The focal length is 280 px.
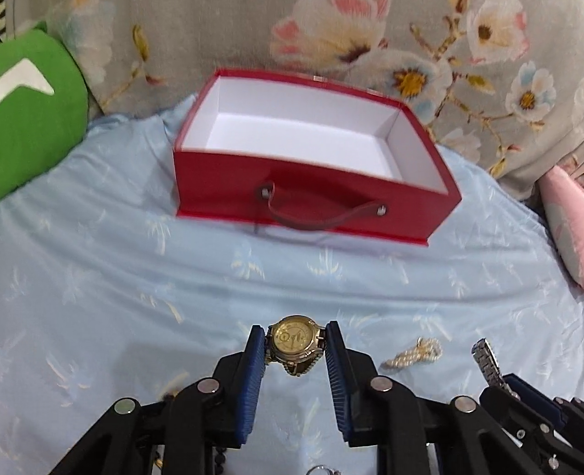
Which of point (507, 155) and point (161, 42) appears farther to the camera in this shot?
point (507, 155)

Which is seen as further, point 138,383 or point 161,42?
point 161,42

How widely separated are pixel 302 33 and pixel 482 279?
0.464 metres

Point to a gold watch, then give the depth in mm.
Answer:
(294, 342), 114 mm

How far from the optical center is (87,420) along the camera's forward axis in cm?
13.0

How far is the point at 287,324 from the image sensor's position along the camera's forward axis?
0.392 feet

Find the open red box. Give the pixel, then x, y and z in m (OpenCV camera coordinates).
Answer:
(307,185), at (0.016, -0.052, 0.280)

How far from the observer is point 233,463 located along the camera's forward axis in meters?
0.140

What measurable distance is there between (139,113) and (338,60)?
1.214 feet

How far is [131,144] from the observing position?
355 millimetres

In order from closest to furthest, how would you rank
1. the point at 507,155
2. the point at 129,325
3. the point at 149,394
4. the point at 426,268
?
the point at 149,394 → the point at 129,325 → the point at 426,268 → the point at 507,155

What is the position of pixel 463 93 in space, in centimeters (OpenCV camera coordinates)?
(34.4, -30.1, 44.3)

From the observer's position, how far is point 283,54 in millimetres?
402

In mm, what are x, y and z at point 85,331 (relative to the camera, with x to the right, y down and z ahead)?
(-173, 74, 180)

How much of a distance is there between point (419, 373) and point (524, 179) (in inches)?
26.03

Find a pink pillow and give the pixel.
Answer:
(578, 231)

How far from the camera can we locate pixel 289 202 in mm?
292

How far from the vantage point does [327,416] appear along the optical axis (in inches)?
7.00

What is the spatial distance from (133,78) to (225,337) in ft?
1.505

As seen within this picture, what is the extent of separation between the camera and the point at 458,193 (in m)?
0.299
